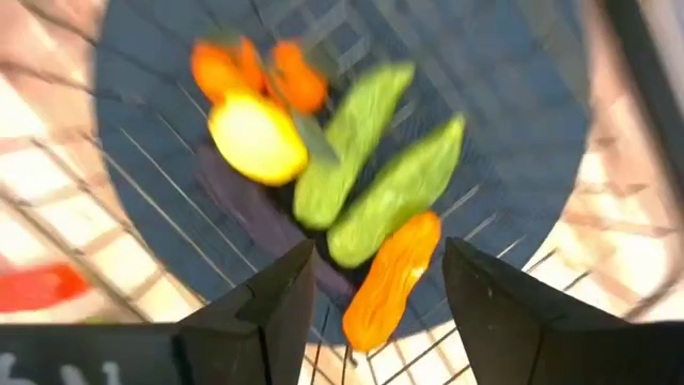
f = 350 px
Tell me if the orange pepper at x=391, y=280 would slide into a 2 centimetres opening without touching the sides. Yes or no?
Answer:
no
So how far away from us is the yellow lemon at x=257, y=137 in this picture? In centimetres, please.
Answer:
I'd estimate 21.5 centimetres.
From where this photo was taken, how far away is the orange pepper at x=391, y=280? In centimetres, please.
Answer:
Maybe 24.8 centimetres.
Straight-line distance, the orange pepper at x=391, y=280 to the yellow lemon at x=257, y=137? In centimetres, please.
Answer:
I get 13.5 centimetres.
